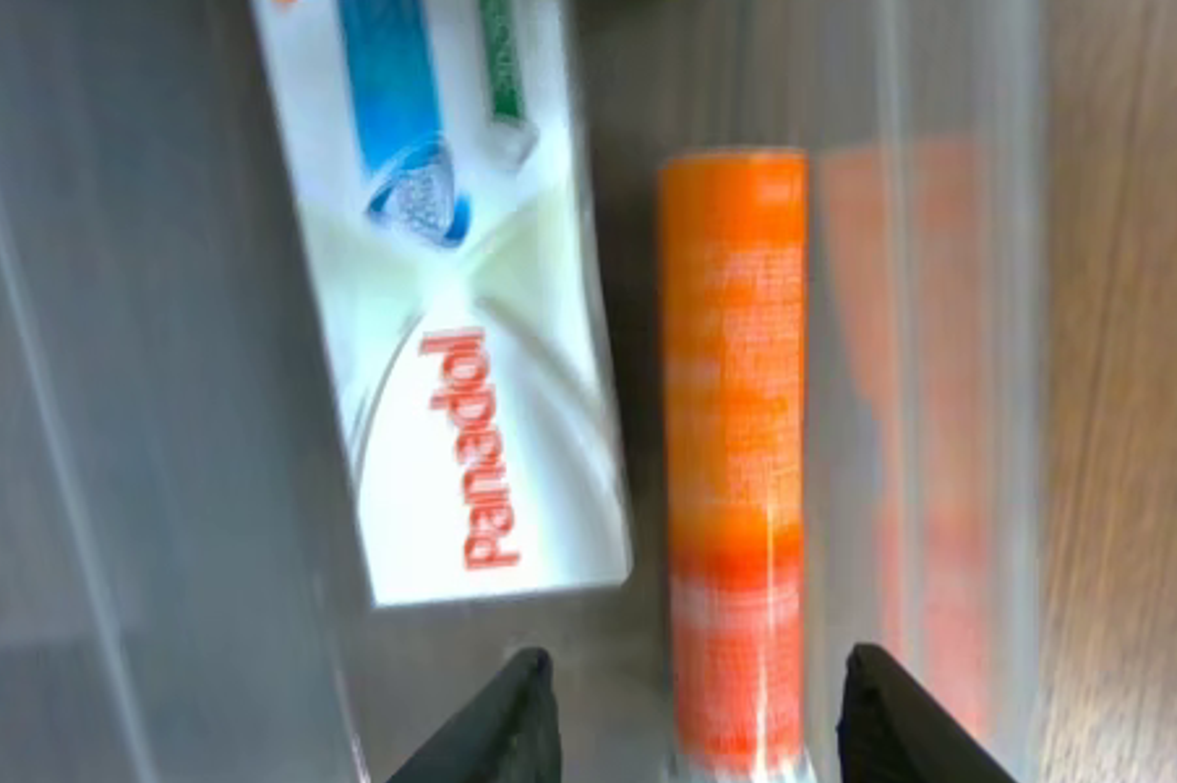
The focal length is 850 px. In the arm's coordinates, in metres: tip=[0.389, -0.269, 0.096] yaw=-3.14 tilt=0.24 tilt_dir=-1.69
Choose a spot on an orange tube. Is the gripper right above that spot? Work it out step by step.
Orange tube: pixel (732, 194)
Going straight down, the gripper lands at: (691, 488)
Error right in the image ≈ 0.007 m
Error up in the image ≈ 0.056 m
Image right, in the arm's axes = (cos(yaw), sin(yaw)) = (cos(-3.14), sin(-3.14)) = (-1.000, -0.002)
Image up, in the arm's axes = (-sin(yaw), cos(yaw)) = (0.002, -1.000)
Move = error right * image right + error up * image up = 0.007 * (-1.000, -0.002) + 0.056 * (0.002, -1.000) = (-0.007, -0.056) m
Target = tip + move = (0.389, -0.269) + (-0.007, -0.056) = (0.382, -0.325) m
Length of the move = sqrt((-0.007)^2 + (-0.056)^2) = 0.056 m
Lined up (within 0.02 m)? 0.056 >= 0.02, so no
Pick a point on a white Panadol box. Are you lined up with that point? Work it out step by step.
White Panadol box: pixel (411, 22)
Going straight down, the gripper lands at: (691, 488)
Error right in the image ≈ -0.048 m
Error up in the image ≈ 0.083 m
Image right, in the arm's axes = (cos(yaw), sin(yaw)) = (cos(-3.14), sin(-3.14)) = (-1.000, -0.002)
Image up, in the arm's axes = (-sin(yaw), cos(yaw)) = (0.002, -1.000)
Move = error right * image right + error up * image up = -0.048 * (-1.000, -0.002) + 0.083 * (0.002, -1.000) = (0.048, -0.083) m
Target = tip + move = (0.389, -0.269) + (0.048, -0.083) = (0.437, -0.352) m
Length of the move = sqrt(0.048^2 + (-0.083)^2) = 0.096 m
Lined up (within 0.02 m)? 0.096 >= 0.02, so no
